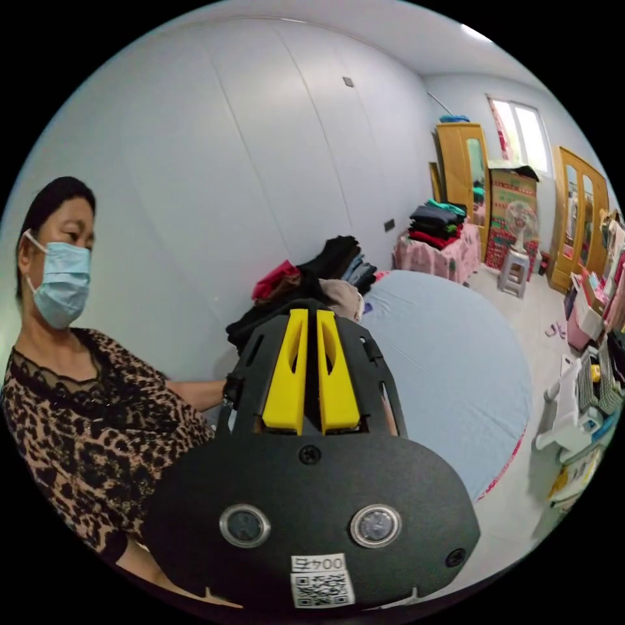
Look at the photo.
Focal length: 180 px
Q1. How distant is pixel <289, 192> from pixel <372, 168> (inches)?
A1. My estimate is 33.8 in.

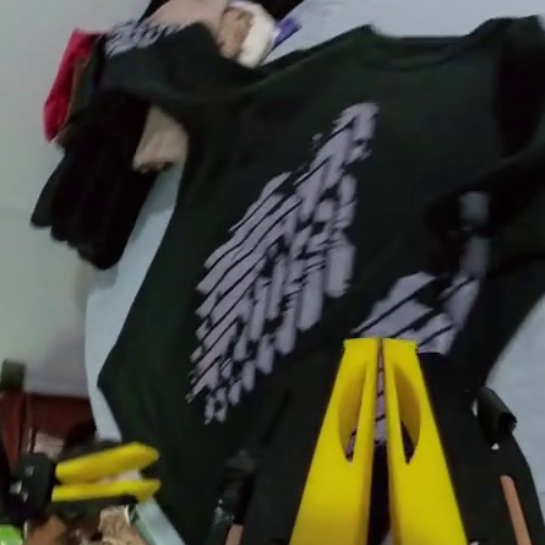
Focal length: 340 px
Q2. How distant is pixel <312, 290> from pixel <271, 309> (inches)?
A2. My estimate is 2.2 in.

